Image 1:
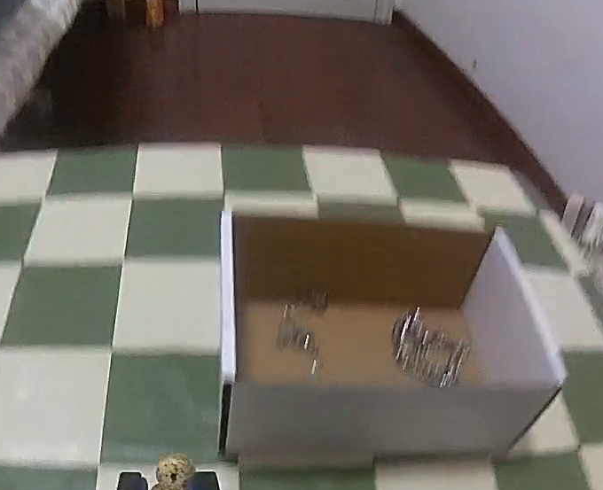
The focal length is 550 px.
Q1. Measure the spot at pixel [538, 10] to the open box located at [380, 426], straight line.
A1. roughly 57.6 inches

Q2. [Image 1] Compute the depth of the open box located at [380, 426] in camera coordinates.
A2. roughly 10.5 inches

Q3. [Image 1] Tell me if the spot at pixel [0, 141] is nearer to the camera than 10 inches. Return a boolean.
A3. false

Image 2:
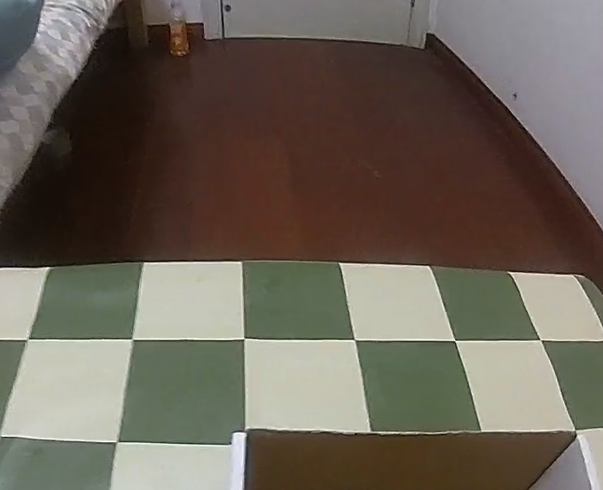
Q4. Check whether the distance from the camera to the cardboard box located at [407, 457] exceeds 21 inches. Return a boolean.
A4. false

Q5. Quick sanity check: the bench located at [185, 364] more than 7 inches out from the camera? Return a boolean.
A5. true

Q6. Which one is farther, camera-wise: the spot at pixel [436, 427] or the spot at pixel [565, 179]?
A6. the spot at pixel [565, 179]

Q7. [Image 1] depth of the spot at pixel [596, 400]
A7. roughly 13.7 inches

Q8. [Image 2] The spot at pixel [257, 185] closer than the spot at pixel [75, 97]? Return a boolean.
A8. true

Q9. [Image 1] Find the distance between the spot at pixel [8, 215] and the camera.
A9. roughly 15.8 inches

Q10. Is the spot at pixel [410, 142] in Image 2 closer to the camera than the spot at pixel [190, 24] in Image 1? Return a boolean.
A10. true

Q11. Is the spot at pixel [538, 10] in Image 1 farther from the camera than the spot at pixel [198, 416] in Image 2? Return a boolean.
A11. true

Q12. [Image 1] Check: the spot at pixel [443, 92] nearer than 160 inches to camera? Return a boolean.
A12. true

